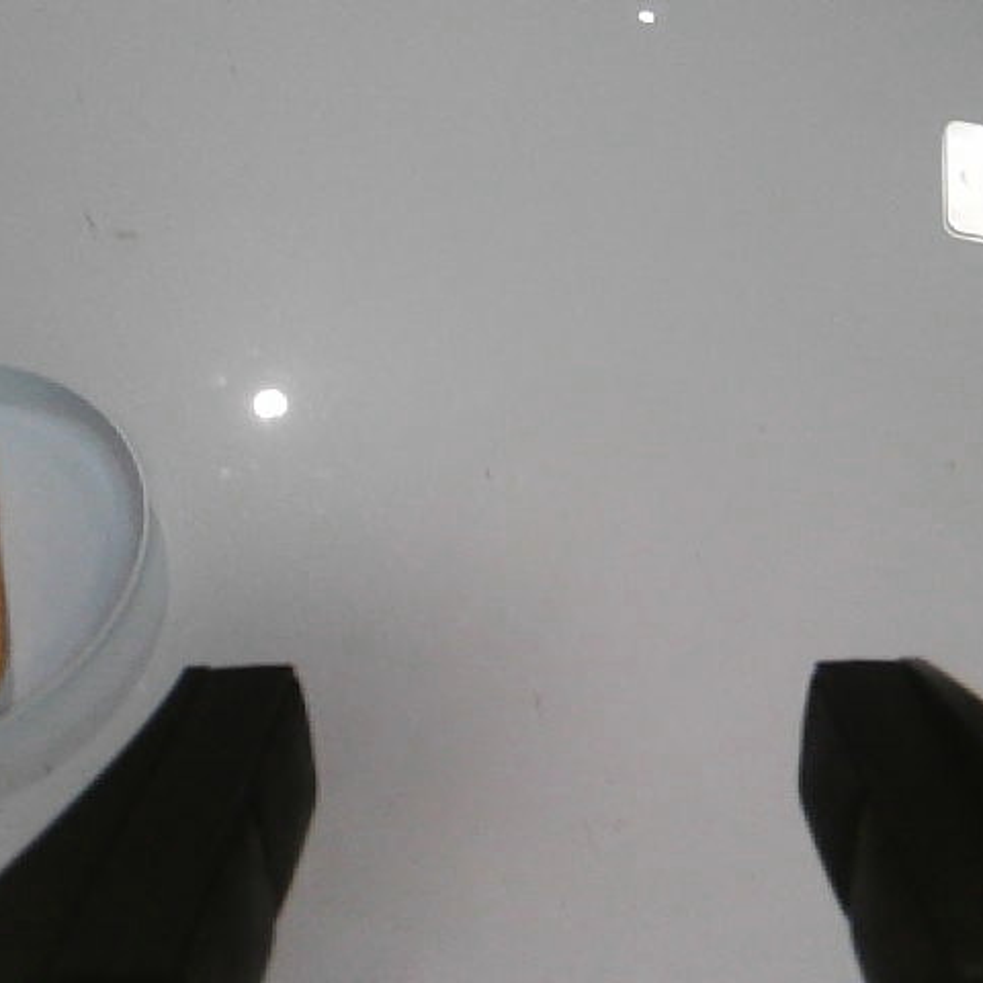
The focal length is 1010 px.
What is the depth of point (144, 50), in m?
0.594
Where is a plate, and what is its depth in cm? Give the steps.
Position in the image: (76, 531)
Opposite edges: (24, 371), (24, 781)
Size in pixels = 781 - 371 = 410 px
True size: about 18.6 cm
Distance = focal length * true size / size in pixels = 1010 * 18.6 / 410 = 45.8 cm
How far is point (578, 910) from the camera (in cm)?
40.4
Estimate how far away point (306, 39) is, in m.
0.612
